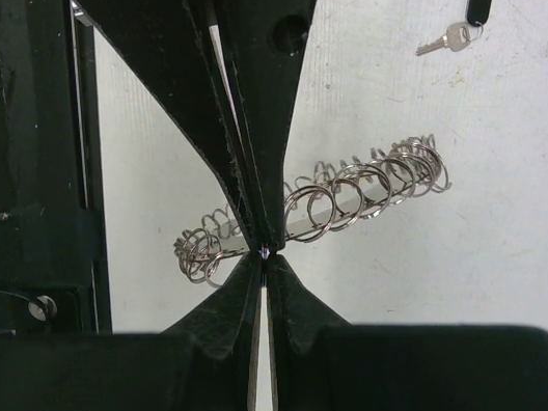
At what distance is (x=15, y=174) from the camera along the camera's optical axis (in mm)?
405

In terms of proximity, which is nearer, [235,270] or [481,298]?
[235,270]

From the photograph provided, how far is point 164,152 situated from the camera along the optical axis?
0.41m

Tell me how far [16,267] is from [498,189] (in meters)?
0.52

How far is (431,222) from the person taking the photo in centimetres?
44.0

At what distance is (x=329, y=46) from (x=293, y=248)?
0.678 feet

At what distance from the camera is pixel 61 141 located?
0.40m

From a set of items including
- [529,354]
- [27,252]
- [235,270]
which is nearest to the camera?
[529,354]

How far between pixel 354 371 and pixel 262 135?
3.20 inches

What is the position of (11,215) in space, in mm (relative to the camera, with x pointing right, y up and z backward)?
(-270, -10, -416)

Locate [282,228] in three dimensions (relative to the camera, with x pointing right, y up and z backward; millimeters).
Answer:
(3, -8, -133)

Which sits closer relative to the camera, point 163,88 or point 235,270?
point 163,88

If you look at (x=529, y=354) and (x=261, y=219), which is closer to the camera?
(x=529, y=354)

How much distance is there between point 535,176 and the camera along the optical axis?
43.1 centimetres

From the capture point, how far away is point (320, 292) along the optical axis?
0.46 meters

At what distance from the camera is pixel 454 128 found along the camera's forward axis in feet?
1.36

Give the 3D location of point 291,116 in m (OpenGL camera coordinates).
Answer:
(0.004, 0.023, -0.105)

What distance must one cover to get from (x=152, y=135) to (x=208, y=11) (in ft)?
1.11

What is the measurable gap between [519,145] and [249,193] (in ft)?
1.32

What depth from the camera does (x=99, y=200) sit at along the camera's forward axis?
0.42 metres

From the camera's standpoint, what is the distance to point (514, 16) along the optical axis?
389 mm

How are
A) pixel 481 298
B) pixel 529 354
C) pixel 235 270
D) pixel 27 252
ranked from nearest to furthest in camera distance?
pixel 529 354
pixel 235 270
pixel 27 252
pixel 481 298

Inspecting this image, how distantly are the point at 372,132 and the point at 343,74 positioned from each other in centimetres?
6.4
